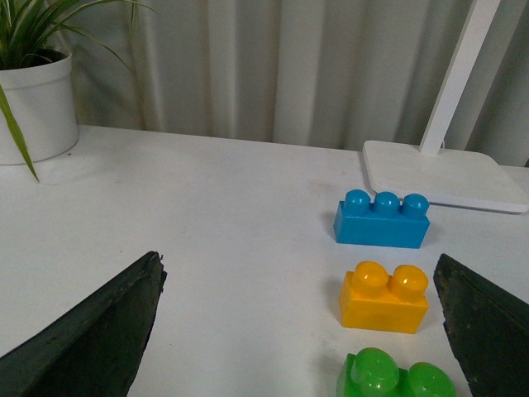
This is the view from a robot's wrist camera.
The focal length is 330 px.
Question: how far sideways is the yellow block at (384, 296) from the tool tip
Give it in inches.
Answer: 3 in to the right

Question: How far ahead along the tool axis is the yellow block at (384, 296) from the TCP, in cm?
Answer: 11 cm

